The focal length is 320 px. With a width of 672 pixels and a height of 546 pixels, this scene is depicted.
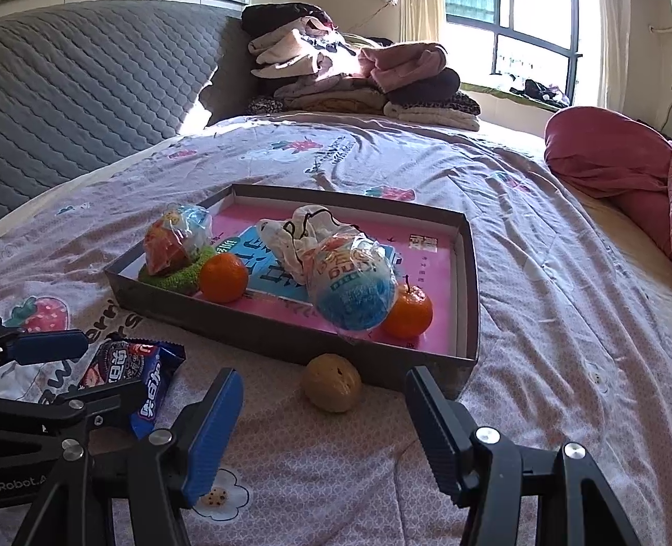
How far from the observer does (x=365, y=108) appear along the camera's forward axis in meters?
1.184

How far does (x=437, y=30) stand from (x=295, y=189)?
8.138ft

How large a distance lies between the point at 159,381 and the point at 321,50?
1.452 m

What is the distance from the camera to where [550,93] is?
213.3 centimetres

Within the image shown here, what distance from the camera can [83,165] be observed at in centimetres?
61.6

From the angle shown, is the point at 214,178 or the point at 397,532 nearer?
the point at 397,532

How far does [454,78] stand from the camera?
1.011m

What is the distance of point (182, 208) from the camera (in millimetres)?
254

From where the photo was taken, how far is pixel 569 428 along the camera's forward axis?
14.8 cm

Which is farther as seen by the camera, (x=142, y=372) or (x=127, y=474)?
(x=142, y=372)

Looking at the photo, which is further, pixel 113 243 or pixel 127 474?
pixel 113 243

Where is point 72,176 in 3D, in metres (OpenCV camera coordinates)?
(-0.675, -0.264, 0.589)

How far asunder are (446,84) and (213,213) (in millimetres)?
1084

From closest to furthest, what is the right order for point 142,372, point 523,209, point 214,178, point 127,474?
point 127,474 → point 142,372 → point 523,209 → point 214,178

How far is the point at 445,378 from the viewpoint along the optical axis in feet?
0.559

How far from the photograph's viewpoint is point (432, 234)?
0.347m

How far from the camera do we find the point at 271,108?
1.234 meters

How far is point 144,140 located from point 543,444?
1111 millimetres

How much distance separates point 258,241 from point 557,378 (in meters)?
0.306

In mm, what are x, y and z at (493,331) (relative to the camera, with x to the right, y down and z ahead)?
(123, 44, 226)

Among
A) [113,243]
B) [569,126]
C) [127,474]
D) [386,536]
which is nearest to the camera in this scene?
[127,474]

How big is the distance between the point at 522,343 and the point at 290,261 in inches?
7.45

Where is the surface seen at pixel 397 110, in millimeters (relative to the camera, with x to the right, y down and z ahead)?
(240, -631, 1108)
